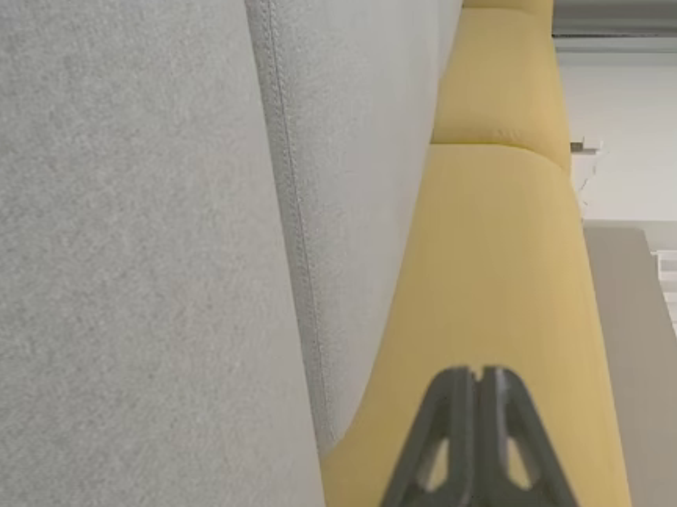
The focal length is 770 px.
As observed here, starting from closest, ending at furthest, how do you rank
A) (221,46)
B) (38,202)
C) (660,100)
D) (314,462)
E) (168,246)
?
(38,202) → (168,246) → (221,46) → (314,462) → (660,100)

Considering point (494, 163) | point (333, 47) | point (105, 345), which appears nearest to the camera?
point (105, 345)

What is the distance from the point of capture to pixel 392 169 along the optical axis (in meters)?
0.904

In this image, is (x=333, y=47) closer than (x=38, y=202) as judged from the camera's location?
No

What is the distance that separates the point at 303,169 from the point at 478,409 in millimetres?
572

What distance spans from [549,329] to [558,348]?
39 millimetres

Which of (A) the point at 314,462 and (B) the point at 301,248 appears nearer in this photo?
(A) the point at 314,462

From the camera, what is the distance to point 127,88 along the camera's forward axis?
0.270 m

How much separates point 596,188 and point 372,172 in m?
1.571

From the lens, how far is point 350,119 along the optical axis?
71.5cm

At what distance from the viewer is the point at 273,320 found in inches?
16.96

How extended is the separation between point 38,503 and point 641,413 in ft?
4.384

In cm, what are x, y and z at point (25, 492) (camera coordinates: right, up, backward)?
(-8.1, -6.3, -21.2)

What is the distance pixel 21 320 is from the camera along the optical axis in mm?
213

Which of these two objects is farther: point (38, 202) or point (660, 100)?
point (660, 100)

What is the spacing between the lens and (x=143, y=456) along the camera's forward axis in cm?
26.9

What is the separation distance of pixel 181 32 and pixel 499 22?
2.443 metres

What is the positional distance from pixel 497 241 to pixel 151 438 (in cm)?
109.6

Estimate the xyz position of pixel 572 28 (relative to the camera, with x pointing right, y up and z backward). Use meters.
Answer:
(1.122, 1.083, -3.648)

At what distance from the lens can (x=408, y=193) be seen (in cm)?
109.3

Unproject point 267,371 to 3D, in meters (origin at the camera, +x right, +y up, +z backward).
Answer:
(-0.036, -0.062, -0.407)

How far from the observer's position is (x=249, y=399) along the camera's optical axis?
371mm

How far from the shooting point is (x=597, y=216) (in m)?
2.032
